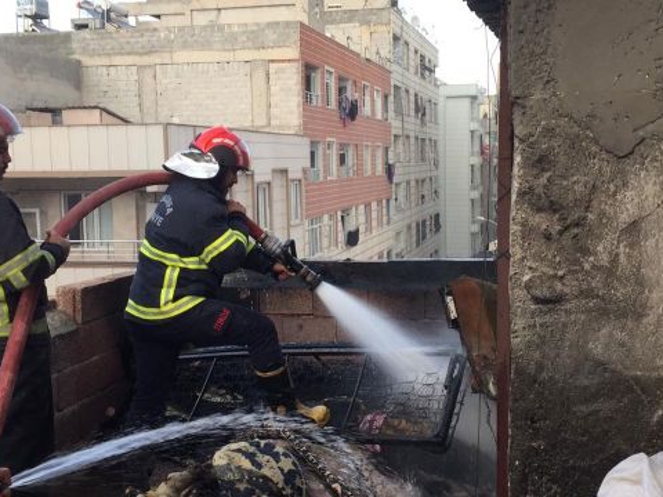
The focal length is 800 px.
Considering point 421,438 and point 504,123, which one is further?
point 421,438

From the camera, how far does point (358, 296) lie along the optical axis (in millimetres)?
4990

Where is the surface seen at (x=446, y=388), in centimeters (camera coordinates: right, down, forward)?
(57, 69, 394)

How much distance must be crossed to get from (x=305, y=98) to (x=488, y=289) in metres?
26.4

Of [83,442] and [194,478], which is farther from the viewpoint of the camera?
[83,442]

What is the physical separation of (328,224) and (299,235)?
3.73 meters

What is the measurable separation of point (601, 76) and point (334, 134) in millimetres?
30514

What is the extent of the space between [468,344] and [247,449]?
0.98m

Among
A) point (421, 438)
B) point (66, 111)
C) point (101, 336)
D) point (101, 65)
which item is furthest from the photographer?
point (101, 65)

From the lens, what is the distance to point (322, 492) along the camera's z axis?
283 cm

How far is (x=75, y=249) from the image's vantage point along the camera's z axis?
21.8 meters

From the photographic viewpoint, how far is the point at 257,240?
4.43 meters

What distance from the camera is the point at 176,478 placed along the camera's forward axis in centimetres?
288

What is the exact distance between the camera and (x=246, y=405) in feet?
13.8

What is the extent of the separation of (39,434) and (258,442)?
3.99ft

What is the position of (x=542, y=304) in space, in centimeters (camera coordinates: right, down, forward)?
(63, 17, 240)

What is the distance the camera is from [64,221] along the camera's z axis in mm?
3719

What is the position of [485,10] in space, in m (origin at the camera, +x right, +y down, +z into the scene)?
(0.56, -0.86, 2.89)

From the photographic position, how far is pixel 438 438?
358 centimetres

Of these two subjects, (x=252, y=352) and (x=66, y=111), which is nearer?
(x=252, y=352)

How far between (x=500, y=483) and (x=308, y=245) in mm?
27528

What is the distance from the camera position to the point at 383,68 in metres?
39.6

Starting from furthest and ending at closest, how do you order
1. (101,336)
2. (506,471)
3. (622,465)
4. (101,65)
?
(101,65), (101,336), (506,471), (622,465)
